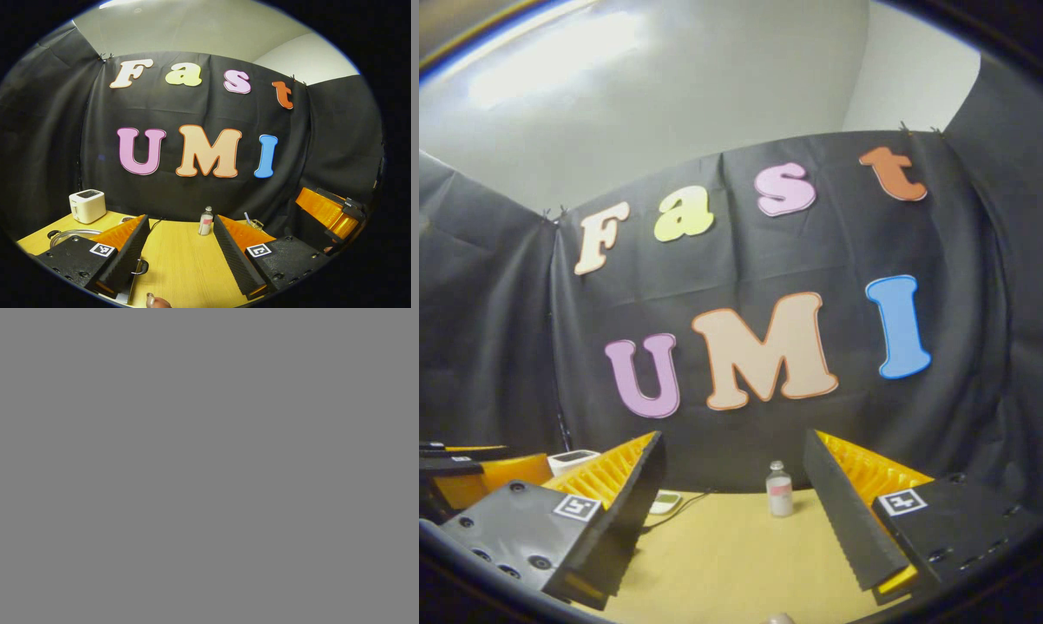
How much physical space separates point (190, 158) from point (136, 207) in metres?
0.49

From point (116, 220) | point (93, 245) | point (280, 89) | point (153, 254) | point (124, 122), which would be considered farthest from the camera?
point (280, 89)

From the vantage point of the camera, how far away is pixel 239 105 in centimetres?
75.0

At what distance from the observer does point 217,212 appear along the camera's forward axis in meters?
0.76

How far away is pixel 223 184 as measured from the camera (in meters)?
0.74

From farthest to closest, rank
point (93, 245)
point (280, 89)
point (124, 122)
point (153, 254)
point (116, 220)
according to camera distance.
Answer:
point (280, 89) > point (124, 122) > point (116, 220) > point (153, 254) > point (93, 245)

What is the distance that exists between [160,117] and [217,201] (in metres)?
0.62

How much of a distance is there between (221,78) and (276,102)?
0.39 m

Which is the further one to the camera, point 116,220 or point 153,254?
point 116,220

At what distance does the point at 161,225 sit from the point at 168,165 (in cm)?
38.7

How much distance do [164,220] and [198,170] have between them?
15.50 inches

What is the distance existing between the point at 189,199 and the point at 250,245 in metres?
0.69

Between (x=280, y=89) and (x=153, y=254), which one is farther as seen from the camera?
(x=280, y=89)

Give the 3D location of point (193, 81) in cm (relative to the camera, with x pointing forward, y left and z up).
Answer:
(71.0, 4.8, 48.9)

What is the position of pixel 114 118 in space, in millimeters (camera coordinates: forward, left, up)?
(667, 538, 255)

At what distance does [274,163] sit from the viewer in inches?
30.64

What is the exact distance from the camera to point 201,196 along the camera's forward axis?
73.4cm

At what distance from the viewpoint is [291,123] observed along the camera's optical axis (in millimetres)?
777

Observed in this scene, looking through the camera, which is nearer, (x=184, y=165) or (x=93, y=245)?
(x=93, y=245)

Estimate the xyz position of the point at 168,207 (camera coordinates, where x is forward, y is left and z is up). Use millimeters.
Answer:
(716, 205, -354)

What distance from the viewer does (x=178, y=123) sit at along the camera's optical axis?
2.329 feet

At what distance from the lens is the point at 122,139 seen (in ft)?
2.23

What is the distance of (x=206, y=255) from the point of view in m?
0.42
